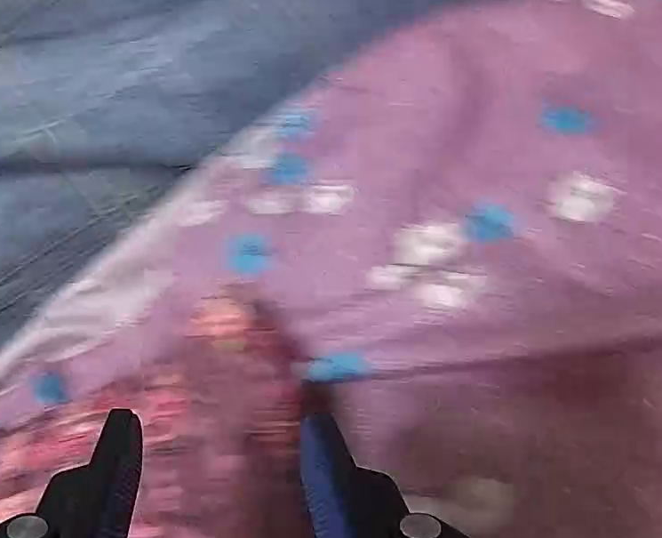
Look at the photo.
farther object (the point at (299, 21) | the point at (620, 236)) ... the point at (299, 21)
distance from camera to the point at (38, 319) ... 29 centimeters
range to the point at (387, 341) ... 19 centimeters
proximity winner the point at (377, 450) vs the point at (284, 222) ... the point at (377, 450)
the point at (398, 1) range from camera ... 29 centimeters
3D dist the point at (387, 341) to the point at (299, 21) ... 19 centimeters
